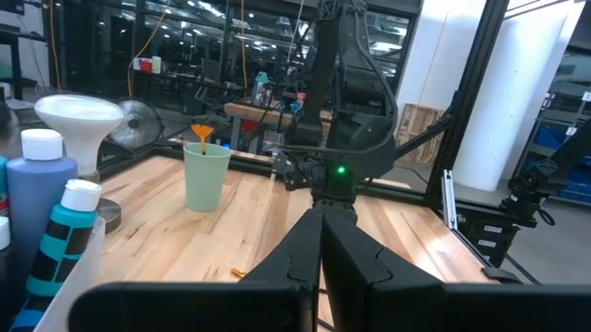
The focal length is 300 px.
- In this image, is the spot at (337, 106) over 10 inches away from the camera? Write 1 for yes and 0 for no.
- 1
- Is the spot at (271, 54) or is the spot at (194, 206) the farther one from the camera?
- The spot at (271, 54)
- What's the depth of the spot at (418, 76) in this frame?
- About 172.1 inches
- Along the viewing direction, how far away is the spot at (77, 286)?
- About 10.4 inches
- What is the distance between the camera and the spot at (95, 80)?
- About 150.3 inches
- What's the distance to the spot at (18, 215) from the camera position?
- About 10.0 inches
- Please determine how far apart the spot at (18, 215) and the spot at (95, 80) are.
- About 174.6 inches
